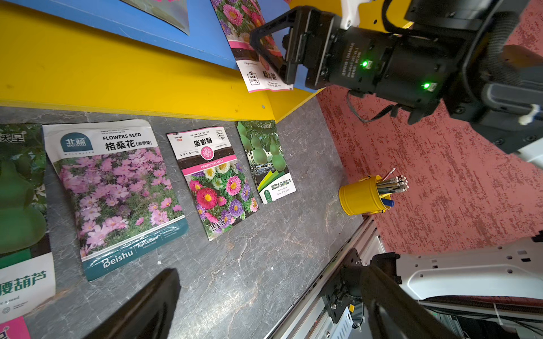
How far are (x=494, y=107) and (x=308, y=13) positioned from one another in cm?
16.8

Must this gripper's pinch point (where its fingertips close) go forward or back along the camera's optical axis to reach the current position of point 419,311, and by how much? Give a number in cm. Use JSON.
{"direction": "back", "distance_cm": 3.1}

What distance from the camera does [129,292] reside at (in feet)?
0.722

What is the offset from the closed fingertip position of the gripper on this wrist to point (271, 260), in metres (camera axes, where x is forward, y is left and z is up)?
(0.269, -0.004, -0.115)

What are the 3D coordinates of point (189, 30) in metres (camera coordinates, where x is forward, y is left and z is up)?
(0.207, 0.087, 0.140)

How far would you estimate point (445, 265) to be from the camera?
0.313 metres

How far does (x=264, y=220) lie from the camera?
1.252 feet

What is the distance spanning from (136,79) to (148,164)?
12.7cm

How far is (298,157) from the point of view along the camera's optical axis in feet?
1.720

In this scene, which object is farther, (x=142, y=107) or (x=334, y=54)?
(x=142, y=107)

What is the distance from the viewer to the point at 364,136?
0.687 metres

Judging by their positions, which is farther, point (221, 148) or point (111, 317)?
point (221, 148)

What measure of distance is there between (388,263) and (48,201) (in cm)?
52.7

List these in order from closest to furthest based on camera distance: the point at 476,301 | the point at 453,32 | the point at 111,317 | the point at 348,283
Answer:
1. the point at 111,317
2. the point at 453,32
3. the point at 348,283
4. the point at 476,301

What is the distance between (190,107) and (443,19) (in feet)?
1.096

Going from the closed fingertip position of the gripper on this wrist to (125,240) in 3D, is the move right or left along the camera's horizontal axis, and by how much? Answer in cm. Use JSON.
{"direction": "left", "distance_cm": 17.2}

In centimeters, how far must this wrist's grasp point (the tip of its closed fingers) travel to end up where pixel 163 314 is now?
4.9

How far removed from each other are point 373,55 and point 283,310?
391mm

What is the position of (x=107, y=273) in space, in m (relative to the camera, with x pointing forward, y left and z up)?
(0.212, 0.181, -0.110)

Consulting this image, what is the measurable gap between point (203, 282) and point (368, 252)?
1.806 feet

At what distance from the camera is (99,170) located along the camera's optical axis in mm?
232

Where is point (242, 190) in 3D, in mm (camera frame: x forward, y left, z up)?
(367, 51, -40)

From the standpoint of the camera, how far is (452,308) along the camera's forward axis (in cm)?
57.9

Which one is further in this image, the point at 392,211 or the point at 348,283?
the point at 392,211

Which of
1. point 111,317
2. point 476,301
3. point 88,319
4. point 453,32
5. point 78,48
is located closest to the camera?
point 111,317

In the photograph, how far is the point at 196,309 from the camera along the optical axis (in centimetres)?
25.9

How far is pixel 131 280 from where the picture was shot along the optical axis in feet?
0.736
